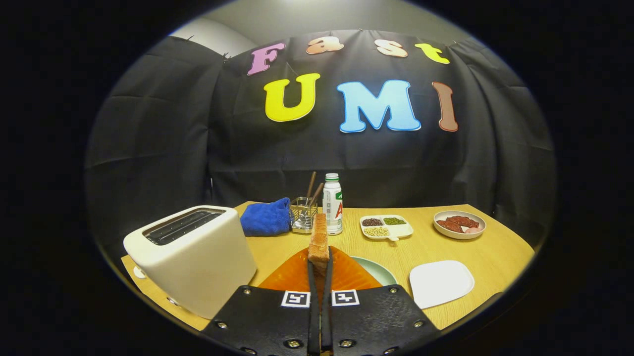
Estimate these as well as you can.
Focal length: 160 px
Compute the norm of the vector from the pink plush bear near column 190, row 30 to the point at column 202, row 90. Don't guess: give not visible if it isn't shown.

not visible

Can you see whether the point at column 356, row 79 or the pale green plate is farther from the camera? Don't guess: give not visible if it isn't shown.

The point at column 356, row 79, I'd say.

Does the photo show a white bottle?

Yes

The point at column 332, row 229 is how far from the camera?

45.8 cm from the camera.

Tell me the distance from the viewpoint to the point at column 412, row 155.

The camera is 59.9 cm from the point at column 412, row 155.

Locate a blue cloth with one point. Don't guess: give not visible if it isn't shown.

column 267, row 217

